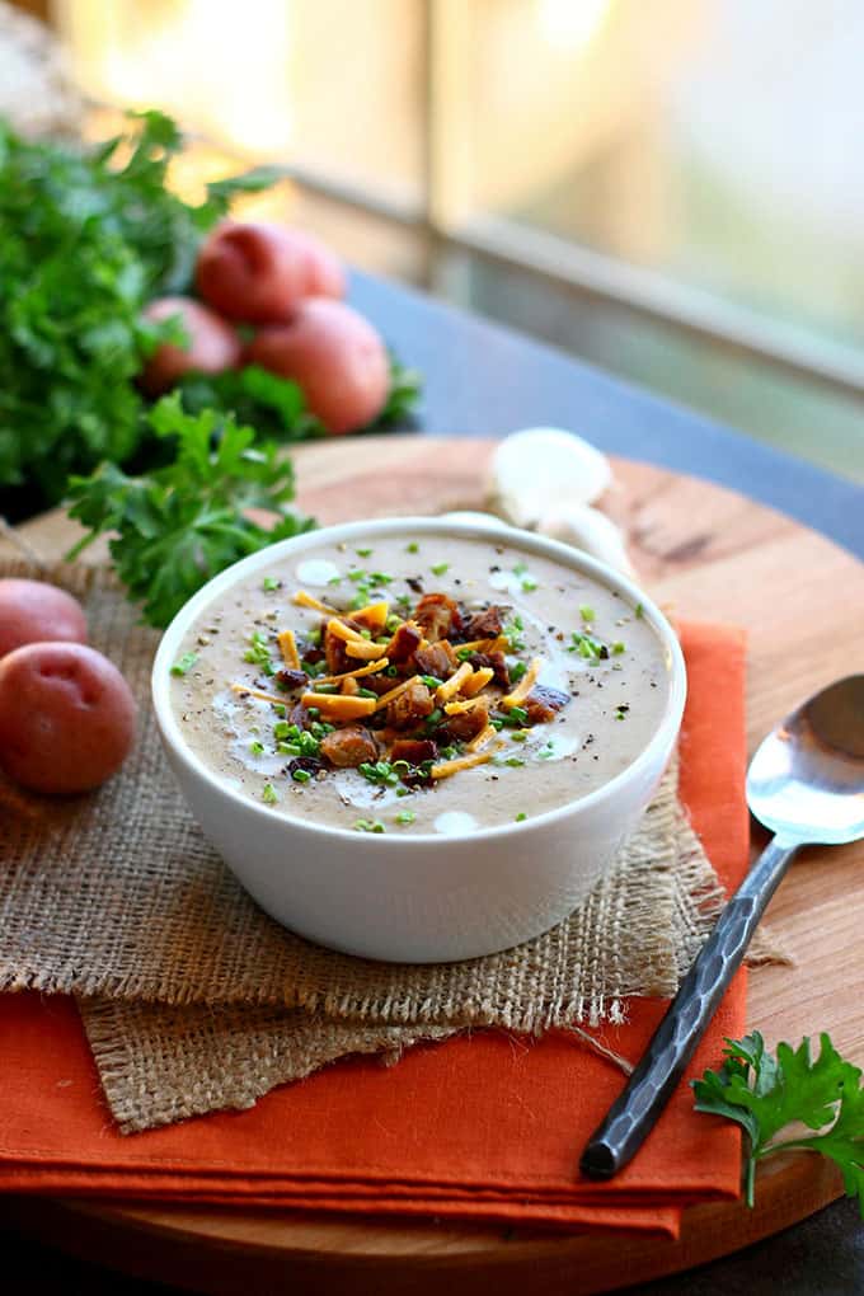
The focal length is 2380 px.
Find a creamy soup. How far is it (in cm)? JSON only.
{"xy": [419, 686], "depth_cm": 57.2}
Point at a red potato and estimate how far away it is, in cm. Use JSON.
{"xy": [329, 362], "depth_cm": 80.9}
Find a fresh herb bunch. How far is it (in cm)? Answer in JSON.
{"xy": [187, 507], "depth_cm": 68.1}
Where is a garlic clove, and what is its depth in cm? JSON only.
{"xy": [544, 473], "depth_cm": 73.0}
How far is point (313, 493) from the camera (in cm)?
76.1
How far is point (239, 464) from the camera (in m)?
0.69
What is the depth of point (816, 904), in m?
0.59
